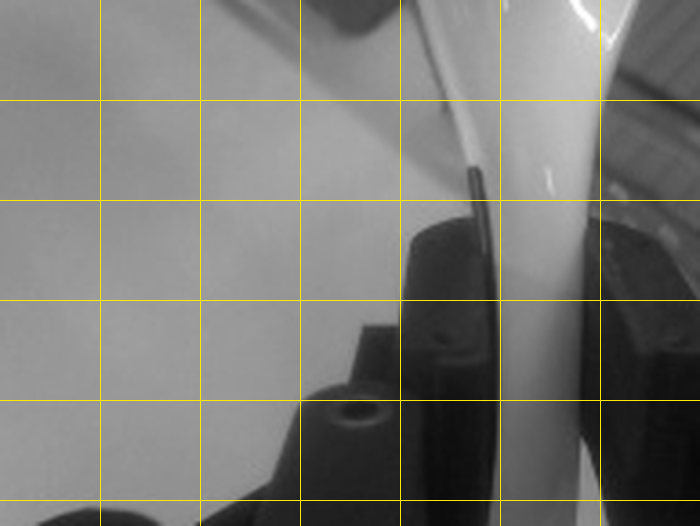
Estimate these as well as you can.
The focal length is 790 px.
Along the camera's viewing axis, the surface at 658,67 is 25.1 cm out.
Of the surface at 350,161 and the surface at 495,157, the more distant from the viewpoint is the surface at 350,161.
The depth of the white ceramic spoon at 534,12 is 7.7 cm.
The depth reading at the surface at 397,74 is 28.8 cm.
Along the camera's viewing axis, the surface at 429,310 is 8.0 cm out.
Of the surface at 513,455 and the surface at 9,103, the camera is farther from the surface at 9,103.
